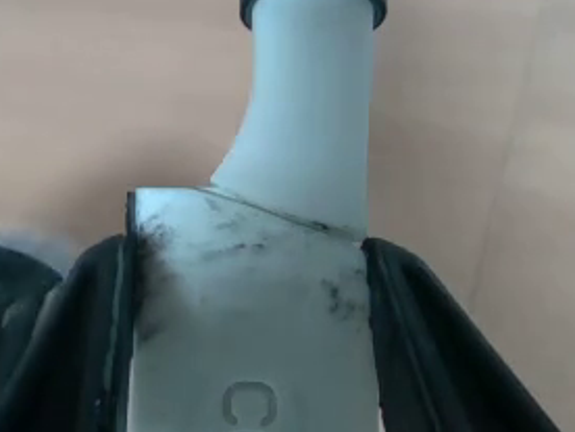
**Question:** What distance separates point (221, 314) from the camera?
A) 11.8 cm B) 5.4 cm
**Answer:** A

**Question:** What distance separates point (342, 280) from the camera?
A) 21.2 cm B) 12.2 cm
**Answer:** B

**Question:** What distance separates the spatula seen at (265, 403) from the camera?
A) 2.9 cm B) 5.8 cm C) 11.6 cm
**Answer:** C

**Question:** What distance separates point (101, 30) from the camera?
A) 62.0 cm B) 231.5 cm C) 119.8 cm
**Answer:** A

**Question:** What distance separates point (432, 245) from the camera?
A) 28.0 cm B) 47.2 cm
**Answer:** B

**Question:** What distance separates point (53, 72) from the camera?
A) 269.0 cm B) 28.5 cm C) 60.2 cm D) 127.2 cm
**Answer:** C

